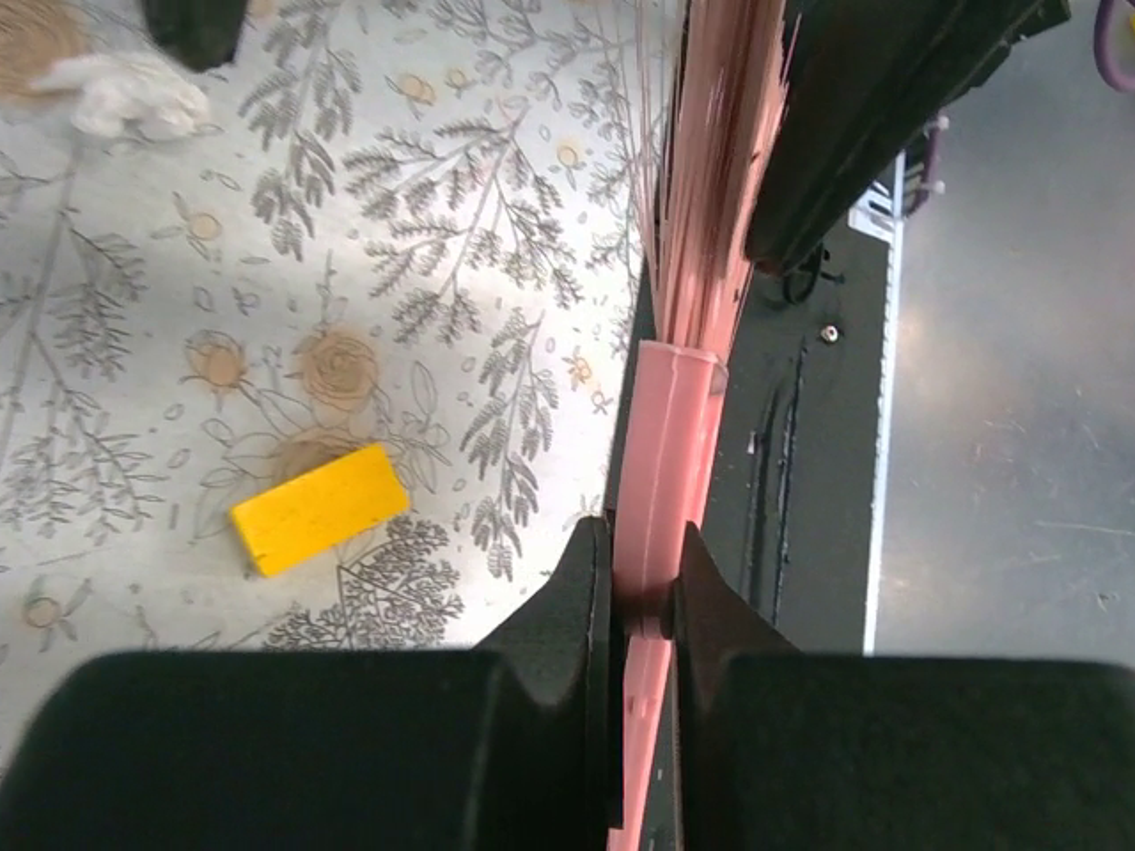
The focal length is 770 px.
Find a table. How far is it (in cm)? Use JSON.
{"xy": [62, 355], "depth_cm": 23.6}
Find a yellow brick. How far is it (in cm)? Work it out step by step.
Position in the image: (320, 507)
Endpoints: (303, 474), (336, 545)
Apparent size = √((336 − 303)² + (545 − 474)²) = 78 px
Actual size ≈ 2.5 cm
Depth = focal length × actual size ÷ apparent size = 770 × 2.5 ÷ 78 = 24.7 cm
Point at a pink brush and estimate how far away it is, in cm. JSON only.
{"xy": [696, 195], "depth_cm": 10.9}
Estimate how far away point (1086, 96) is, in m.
0.576
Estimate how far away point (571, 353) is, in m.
0.327
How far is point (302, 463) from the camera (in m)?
0.267
